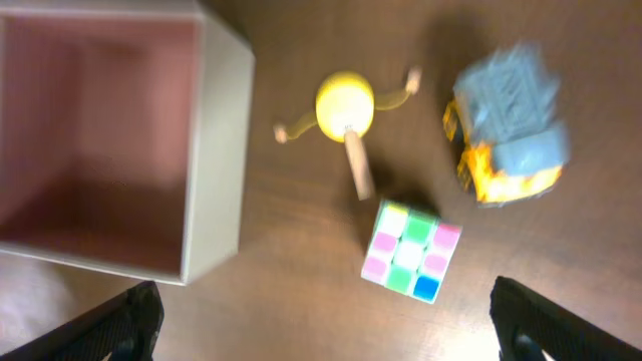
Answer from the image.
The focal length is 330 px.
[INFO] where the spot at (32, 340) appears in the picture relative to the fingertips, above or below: below
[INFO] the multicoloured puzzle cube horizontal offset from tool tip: right 69 millimetres
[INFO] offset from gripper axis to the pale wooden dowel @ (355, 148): right 31 millimetres, then down 22 millimetres
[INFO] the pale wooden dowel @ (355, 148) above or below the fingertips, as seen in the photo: above
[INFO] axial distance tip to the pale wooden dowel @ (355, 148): 196 millimetres
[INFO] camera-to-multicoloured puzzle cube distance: 237 millimetres
